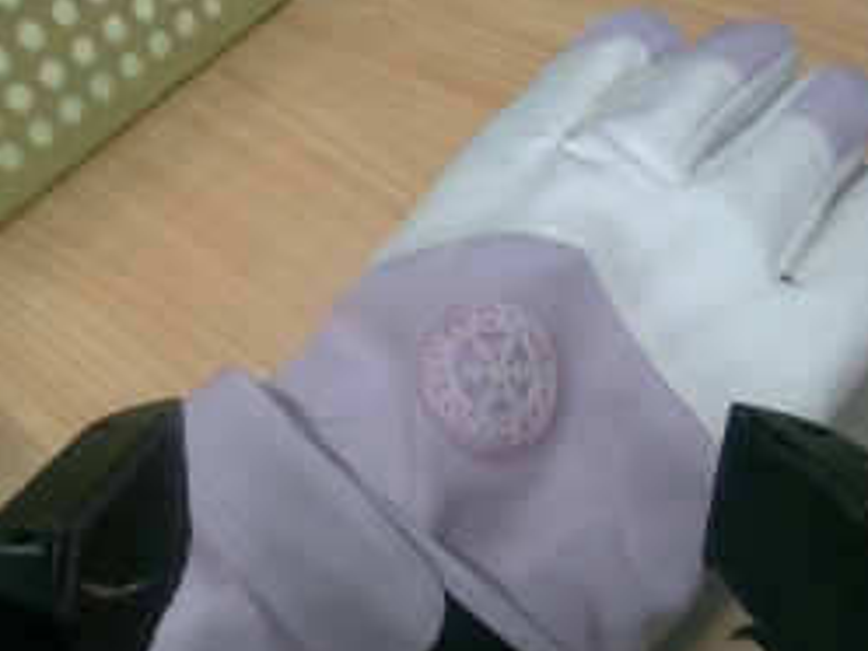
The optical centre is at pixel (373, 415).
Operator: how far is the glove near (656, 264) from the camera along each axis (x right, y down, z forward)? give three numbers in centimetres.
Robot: (5.3, -2.8, 14.1)
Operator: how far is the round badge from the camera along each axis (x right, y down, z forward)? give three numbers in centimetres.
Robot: (2.0, -0.8, 12.7)
